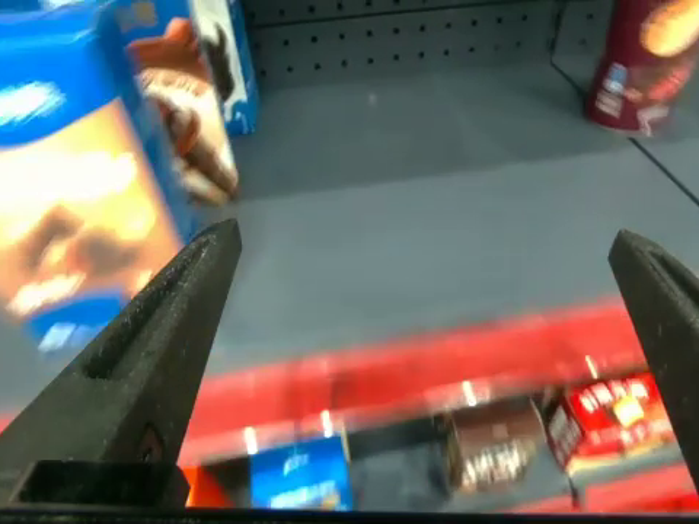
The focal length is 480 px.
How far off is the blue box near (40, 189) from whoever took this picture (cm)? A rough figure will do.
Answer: 18 centimeters
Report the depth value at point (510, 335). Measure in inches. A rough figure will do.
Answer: 9 inches
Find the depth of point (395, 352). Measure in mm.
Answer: 234 millimeters
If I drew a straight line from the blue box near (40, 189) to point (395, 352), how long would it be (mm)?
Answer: 161 millimeters
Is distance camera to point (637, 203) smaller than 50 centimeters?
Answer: Yes
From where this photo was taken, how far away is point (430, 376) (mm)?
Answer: 244 millimeters
